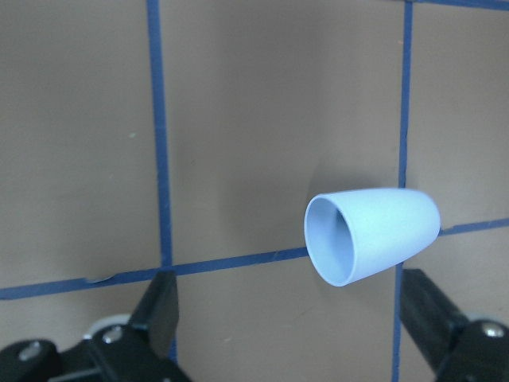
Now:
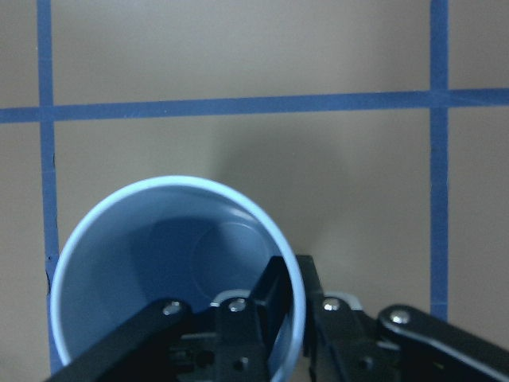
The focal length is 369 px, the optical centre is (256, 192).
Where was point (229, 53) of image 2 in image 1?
out of view
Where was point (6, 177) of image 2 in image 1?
out of view
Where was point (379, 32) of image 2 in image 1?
out of view
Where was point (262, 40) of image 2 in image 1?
out of view
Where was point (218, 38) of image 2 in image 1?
out of view
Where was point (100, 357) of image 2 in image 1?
on the gripper
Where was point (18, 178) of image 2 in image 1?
out of view
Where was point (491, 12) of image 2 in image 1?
out of view
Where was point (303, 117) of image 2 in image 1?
out of view
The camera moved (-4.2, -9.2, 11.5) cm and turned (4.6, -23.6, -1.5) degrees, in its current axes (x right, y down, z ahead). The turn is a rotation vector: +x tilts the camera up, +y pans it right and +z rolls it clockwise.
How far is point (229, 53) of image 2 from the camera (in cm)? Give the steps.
In image 1: out of view, so can't triangulate
Depth ~ 21.7 cm
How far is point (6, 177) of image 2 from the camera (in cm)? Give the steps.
In image 1: out of view, so can't triangulate
Depth ~ 23.5 cm
